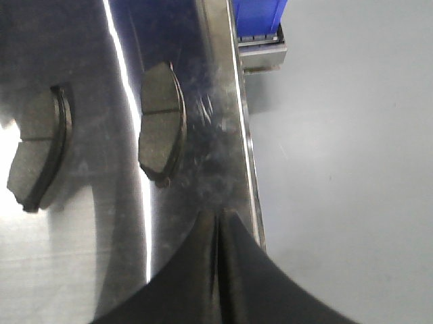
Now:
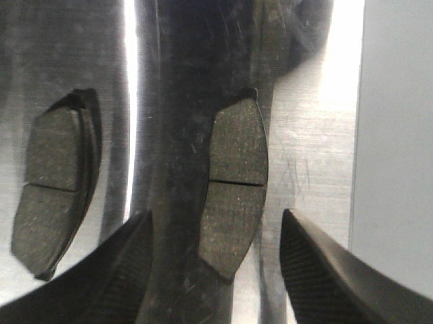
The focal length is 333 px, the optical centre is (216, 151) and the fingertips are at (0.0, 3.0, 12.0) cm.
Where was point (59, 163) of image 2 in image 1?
[43, 122]
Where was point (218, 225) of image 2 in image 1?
[149, 139]
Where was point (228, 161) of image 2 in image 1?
[153, 99]
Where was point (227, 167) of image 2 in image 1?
[153, 103]
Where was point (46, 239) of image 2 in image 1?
[32, 173]
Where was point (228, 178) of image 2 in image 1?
[154, 109]
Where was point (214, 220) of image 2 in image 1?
[146, 137]
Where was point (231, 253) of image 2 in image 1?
[160, 155]
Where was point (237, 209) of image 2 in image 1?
[162, 127]
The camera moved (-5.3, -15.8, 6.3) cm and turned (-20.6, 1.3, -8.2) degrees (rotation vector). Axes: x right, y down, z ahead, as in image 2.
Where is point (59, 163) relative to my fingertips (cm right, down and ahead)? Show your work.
Match in image 1: (43, 122)
Lens distortion: small
Corrected for the turn = (43, 122) rotated by (20.6, -1.3, 8.2) degrees = (28, -39)
Parallax in y = -39 - 163 = -202 px
Pixels from centre = -39 - 151 = -190 px
Depth = (focal length * move down - pixels from centre * move ahead) / parallax = (333 * (-15.8) - (-190) * 6.3) / (-202) = (-5261.4 - (-1197)) / (-202) = -4064.4 / (-202) = 20.1 cm
Right of the camera: about -9.3 cm
Down from the camera: about 0.7 cm
Offset = (right, down, depth) - fingertips = (-9.3, 0.7, 20.1) - (0.0, 3.0, 12.0) = (-9.3, -2.3, 8.1) cm
If I closed now, would that point be between the fingertips? no
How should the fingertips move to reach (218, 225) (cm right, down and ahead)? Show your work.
Match in image 1: (149, 139)
Lens distortion: small
Corrected for the turn = (149, 139) rotated by (20.6, -1.3, 8.2) degrees = (147, 1)
Parallax in y = 1 - 225 = -224 px
Pixels from centre = 1 - 151 = -150 px
Depth = (focal length * move down - pixels from centre * move ahead) / parallax = (333 * (-15.8) - (-150) * 6.3) / (-224) = (-5261.4 - (-945)) / (-224) = -4316.4 / (-224) = 19.3 cm
Right of the camera = (x - centre x) * depth / focal length = (218 - 216) * 19.3 / 333 = 0.1 cm
Down from the camera = (y - centre y) * depth / focal length = (225 - 151) * 19.3 / 333 = 4.3 cm
Offset = (right, down, depth) - fingertips = (0.1, 4.3, 19.3) - (0.0, 3.0, 12.0) = (0.1, 1.3, 7.3) cm
If I closed now, would that point be between the fingertips? no
